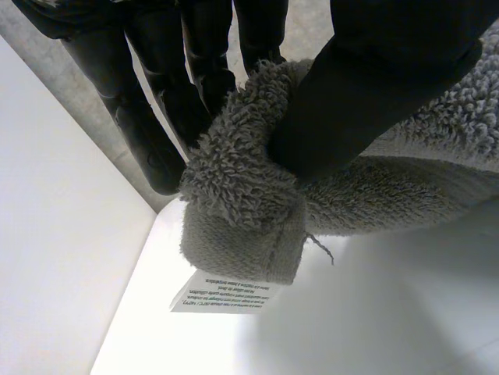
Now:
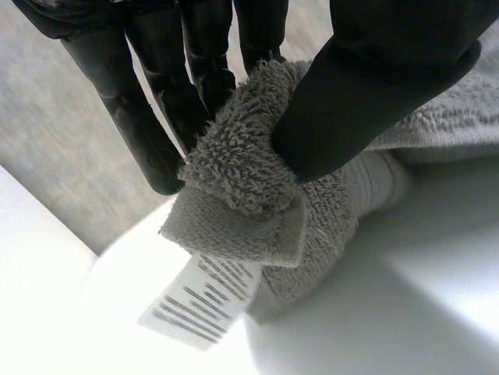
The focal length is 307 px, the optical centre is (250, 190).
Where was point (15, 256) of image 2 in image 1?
[91, 203]
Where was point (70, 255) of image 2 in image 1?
[134, 209]
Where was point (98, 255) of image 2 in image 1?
[157, 212]
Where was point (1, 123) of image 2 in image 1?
[75, 78]
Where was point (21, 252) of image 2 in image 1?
[95, 201]
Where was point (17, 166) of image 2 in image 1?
[87, 121]
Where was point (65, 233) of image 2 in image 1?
[129, 189]
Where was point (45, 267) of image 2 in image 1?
[115, 217]
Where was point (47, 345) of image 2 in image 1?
[121, 287]
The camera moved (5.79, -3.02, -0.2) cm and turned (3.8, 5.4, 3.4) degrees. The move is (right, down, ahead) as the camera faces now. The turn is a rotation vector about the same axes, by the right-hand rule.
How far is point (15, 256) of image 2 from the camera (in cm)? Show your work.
Same point in image 1: (91, 203)
Lens distortion: small
Without the rotation = (91, 203) rotated by (-3.8, -5.4, -3.4) degrees = (53, 236)
Shift in x = 53 - 15 = 38 px
Pixels from centre = 53 - 250 = -197 px
Depth = (focal length * move right - pixels from centre * move ahead) / shift = (307 * 5.79 - (-197) * (-0.2)) / 38 = (1777.53 - 39.4) / 38 = 1738.13 / 38 = 45.7 cm
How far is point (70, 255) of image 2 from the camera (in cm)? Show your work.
Same point in image 1: (134, 209)
Lens distortion: small
Without the rotation = (134, 209) rotated by (-3.8, -5.4, -3.4) degrees = (101, 239)
Shift in x = 101 - 70 = 31 px
Pixels from centre = 101 - 250 = -149 px
Depth = (focal length * move right - pixels from centre * move ahead) / shift = (307 * 5.79 - (-149) * (-0.2)) / 31 = (1777.53 - 29.8) / 31 = 1747.73 / 31 = 56.4 cm
